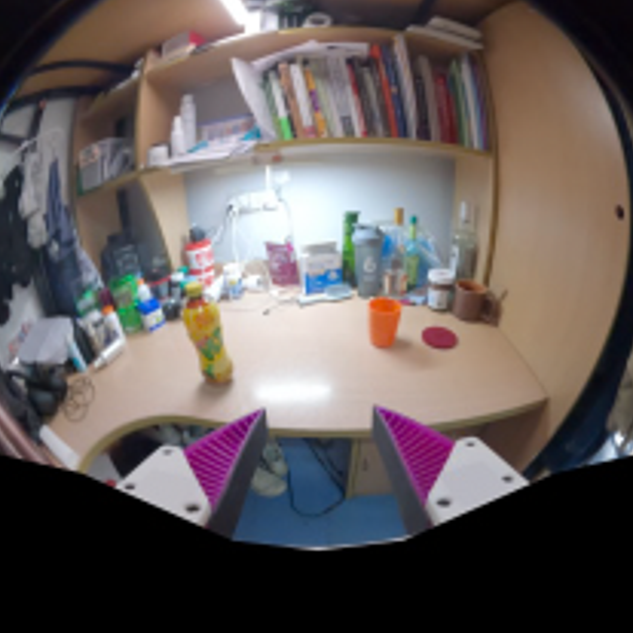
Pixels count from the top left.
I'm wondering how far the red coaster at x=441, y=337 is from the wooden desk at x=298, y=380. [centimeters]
Close to 36.2 cm.
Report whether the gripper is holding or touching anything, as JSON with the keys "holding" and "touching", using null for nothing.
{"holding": null, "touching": null}
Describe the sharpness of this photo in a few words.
Slightly blurry, with little fine detail.
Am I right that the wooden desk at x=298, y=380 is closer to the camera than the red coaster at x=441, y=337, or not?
yes
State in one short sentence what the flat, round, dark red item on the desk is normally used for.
It looks like a coaster, which is normally put under a drink to protect the surface.
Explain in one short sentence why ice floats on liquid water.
Ice floats because water expands as it freezes, making it less dense than the liquid.
